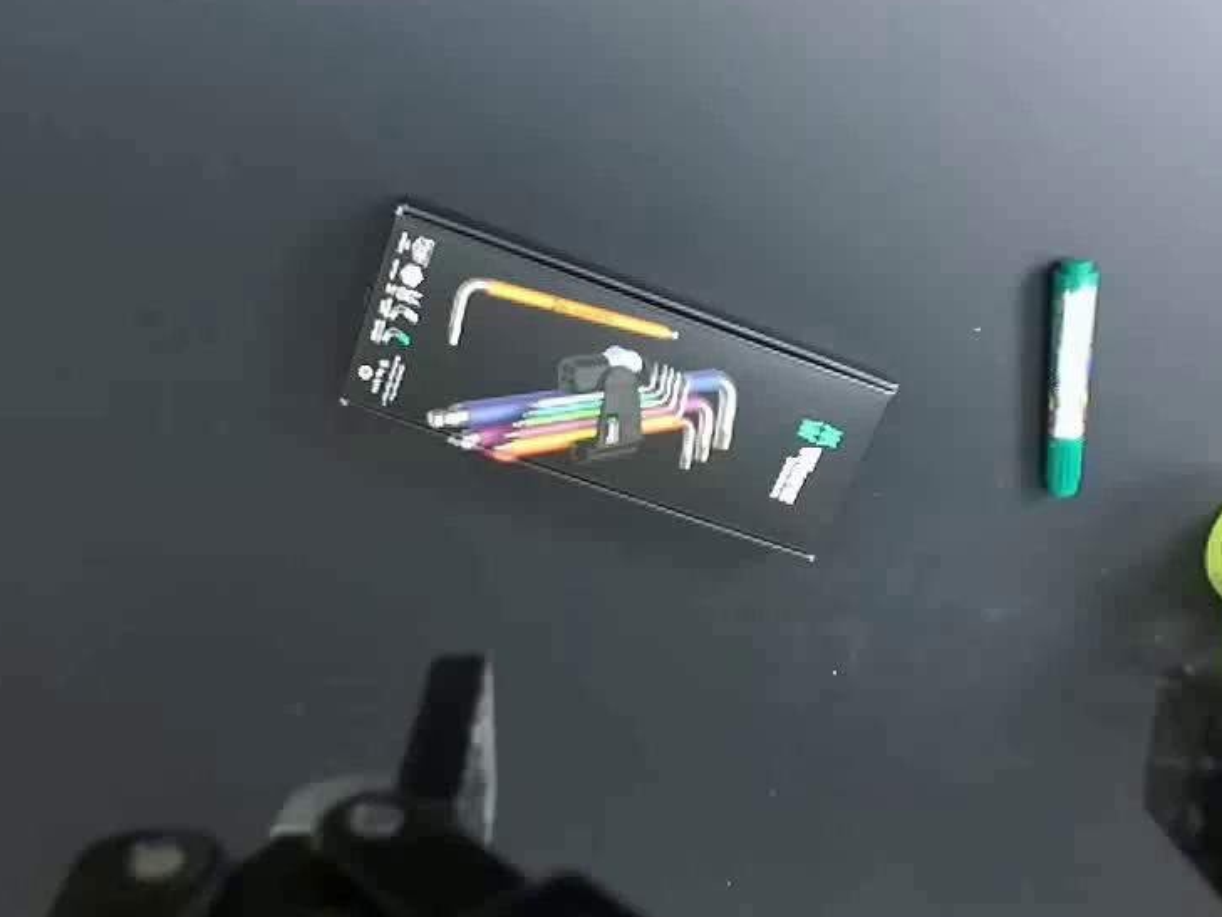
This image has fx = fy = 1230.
The estimate for the length of the black box at column 572, row 376 is 243 mm.
The photo places the green marker at column 1071, row 272 at a depth of 577 mm.
Side to side, the width of the black box at column 572, row 376 is about 94 mm.
The distance from the camera to the black box at column 572, row 376 comes out to 567 mm.
